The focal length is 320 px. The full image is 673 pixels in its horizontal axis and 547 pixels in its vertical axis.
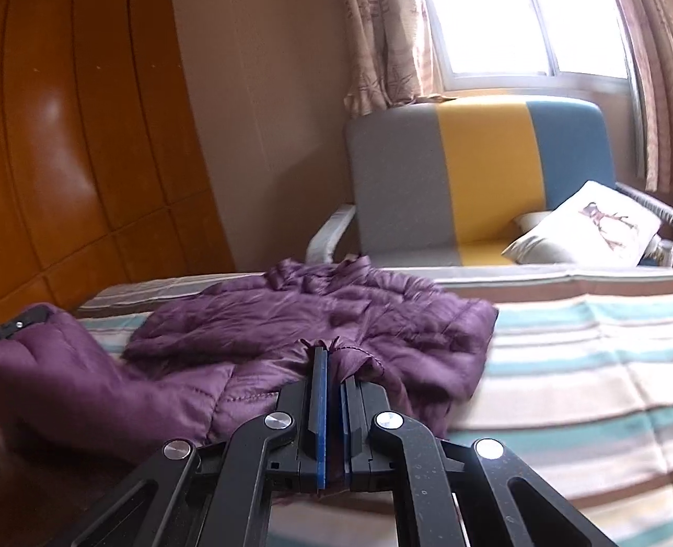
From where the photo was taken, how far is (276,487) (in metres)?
0.066

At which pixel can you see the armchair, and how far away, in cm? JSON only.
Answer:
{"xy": [477, 179], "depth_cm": 106.2}

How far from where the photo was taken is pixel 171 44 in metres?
1.308

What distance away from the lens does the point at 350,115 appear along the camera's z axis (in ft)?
4.163

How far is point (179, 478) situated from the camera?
2.14 inches

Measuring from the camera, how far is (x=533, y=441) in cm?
22.3

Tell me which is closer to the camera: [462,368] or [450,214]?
[462,368]

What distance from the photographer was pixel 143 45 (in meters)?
1.139

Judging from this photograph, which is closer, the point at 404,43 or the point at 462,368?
the point at 462,368

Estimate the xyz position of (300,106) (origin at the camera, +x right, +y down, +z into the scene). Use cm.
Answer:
(-16.9, -80.3, 140.0)

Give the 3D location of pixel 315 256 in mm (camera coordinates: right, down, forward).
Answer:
(-57, -47, 875)

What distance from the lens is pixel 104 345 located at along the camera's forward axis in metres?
0.568

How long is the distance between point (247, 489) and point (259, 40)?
176.4 cm

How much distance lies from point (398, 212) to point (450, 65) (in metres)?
0.798

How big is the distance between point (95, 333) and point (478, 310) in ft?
2.691

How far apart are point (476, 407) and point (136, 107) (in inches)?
67.16

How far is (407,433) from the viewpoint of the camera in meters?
0.073
